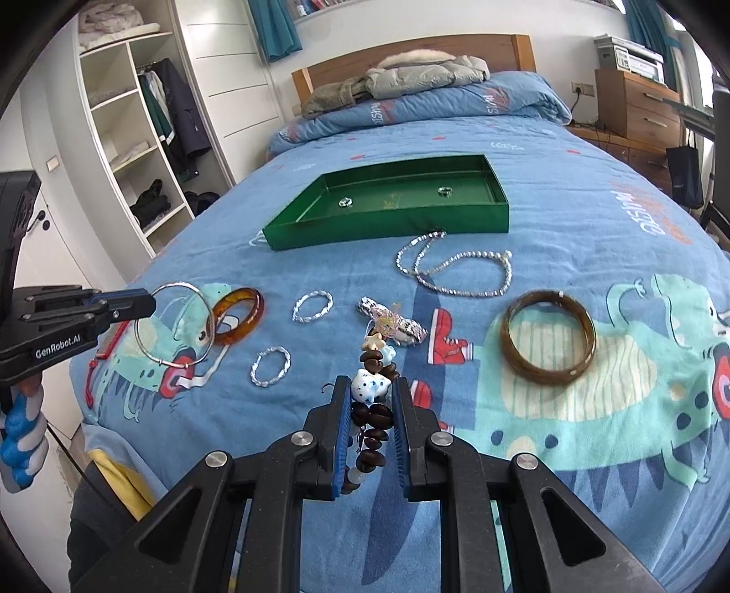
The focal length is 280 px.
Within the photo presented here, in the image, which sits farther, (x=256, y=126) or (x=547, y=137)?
(x=256, y=126)

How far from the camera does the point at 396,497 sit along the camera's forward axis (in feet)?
0.43

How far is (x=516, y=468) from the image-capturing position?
60mm

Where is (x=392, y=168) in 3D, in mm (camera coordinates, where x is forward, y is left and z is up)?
(450, -37, 251)

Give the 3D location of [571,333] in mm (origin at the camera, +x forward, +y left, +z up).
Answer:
(168, -146, -16)

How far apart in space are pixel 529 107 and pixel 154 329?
155.4 cm

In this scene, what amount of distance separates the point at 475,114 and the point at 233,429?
4.628 ft

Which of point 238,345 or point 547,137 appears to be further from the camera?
point 547,137

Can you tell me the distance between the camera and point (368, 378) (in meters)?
0.11

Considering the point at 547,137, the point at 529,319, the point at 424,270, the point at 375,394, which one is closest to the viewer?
the point at 375,394

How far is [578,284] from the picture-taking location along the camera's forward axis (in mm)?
196

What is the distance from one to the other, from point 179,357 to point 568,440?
14.78 inches

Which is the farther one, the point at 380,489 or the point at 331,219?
the point at 331,219

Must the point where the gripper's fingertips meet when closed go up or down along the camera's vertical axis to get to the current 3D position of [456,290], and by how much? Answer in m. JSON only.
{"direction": "up", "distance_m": 0.054}

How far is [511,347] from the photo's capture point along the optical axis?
171mm

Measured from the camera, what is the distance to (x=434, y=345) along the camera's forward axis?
0.648 feet

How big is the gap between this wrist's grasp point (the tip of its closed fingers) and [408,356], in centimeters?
7.2

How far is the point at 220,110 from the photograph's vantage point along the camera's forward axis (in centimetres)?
116.1

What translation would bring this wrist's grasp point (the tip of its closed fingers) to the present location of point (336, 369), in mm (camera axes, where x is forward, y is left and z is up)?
(75, 27, -7)

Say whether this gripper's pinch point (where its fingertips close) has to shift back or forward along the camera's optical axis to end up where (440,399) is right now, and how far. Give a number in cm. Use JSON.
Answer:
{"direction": "forward", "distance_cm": 4.0}

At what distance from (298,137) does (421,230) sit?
1354mm

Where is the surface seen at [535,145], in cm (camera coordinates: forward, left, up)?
(53.8, -41.9, 42.4)

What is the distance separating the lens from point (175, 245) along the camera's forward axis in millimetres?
615

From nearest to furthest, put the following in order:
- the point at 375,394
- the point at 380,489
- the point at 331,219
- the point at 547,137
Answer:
the point at 375,394
the point at 380,489
the point at 331,219
the point at 547,137

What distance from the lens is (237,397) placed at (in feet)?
0.70

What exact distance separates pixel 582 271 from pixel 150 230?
152.2cm

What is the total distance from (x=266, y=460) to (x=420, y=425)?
0.05 metres
